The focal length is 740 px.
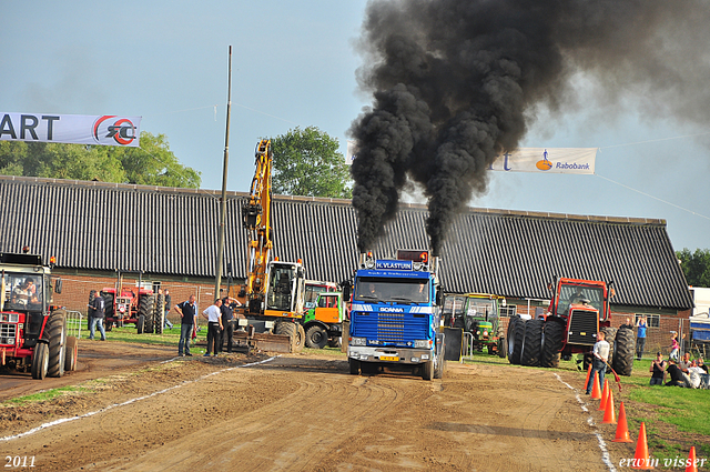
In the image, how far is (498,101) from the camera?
2408 centimetres

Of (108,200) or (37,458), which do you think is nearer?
(37,458)

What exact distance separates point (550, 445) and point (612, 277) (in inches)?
1505

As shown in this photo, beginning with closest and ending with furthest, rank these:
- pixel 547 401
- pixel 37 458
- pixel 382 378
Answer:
pixel 37 458
pixel 547 401
pixel 382 378

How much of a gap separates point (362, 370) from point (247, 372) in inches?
135

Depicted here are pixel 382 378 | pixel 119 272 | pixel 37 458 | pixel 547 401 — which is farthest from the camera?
pixel 119 272

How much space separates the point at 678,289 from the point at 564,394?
3209 cm

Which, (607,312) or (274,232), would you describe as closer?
(607,312)

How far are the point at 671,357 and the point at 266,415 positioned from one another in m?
22.0

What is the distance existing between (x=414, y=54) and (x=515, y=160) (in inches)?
954

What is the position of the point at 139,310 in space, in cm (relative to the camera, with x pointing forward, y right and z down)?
(3312, -964, 332)

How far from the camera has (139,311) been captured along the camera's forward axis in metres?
33.1

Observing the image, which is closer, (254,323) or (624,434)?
(624,434)

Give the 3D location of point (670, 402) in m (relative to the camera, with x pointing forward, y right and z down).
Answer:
(17.75, 7.55, 3.98)

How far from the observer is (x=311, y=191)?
71.2 meters

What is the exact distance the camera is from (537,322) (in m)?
25.1

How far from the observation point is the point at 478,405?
15180 millimetres

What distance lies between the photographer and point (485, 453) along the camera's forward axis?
399 inches

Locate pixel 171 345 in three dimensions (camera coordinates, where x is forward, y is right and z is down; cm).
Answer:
(2706, -670, 401)

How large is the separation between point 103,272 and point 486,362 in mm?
24508

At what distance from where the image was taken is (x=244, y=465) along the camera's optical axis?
8.59 metres

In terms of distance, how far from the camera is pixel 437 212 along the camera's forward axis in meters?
24.1

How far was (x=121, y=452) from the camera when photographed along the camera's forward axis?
9.03 metres
